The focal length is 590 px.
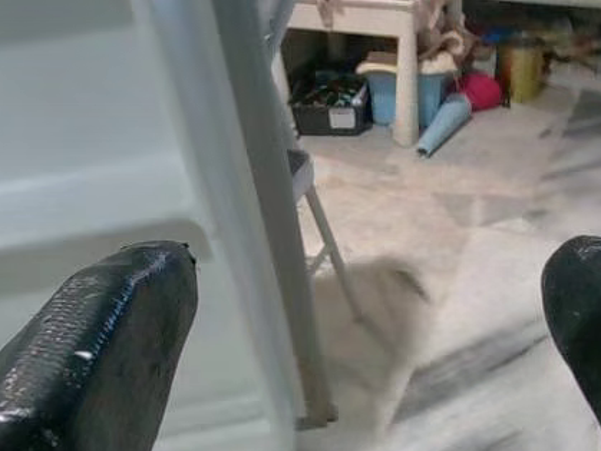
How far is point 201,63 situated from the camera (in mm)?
377

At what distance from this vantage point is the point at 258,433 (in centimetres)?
59.5

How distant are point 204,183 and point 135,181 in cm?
6.5

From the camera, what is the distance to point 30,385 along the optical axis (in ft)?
0.197

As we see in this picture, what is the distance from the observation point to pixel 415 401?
99.9cm

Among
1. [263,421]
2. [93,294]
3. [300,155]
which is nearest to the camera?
[93,294]

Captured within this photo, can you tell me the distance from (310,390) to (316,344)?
79 mm

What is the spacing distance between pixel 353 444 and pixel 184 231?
25.40 inches

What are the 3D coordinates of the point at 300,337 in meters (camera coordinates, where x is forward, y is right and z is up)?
(0.601, 0.000, -0.116)

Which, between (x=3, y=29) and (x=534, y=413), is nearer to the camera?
(x=3, y=29)

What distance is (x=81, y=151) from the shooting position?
17.50 inches

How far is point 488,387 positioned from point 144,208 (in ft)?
2.560

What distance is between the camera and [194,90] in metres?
0.382

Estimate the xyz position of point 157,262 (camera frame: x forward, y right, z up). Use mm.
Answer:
(87, -21, -6)

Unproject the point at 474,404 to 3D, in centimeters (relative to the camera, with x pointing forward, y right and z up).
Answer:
(97.9, 29.9, -31.0)

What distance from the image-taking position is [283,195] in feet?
1.600

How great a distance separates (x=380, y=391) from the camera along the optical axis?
1.024 metres

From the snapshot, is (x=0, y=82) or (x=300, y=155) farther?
(x=300, y=155)

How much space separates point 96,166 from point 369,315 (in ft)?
2.659

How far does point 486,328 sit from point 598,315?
1089 millimetres

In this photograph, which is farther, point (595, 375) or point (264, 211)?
point (264, 211)

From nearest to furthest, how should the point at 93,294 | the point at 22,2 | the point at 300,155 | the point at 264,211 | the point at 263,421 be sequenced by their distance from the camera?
the point at 93,294
the point at 22,2
the point at 264,211
the point at 263,421
the point at 300,155

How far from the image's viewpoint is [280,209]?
0.496 metres
